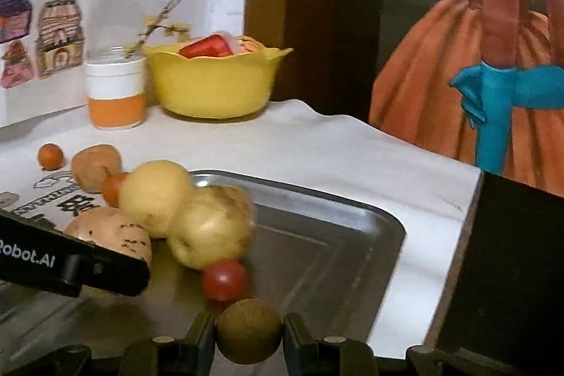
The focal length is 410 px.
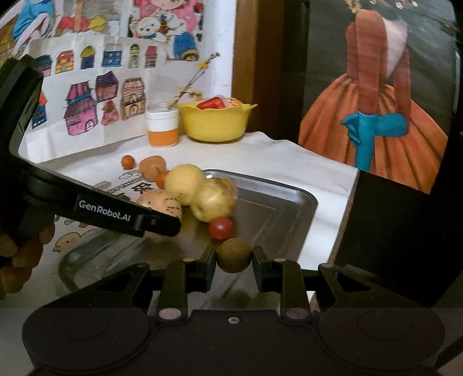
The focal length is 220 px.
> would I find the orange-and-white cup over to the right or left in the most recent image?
left
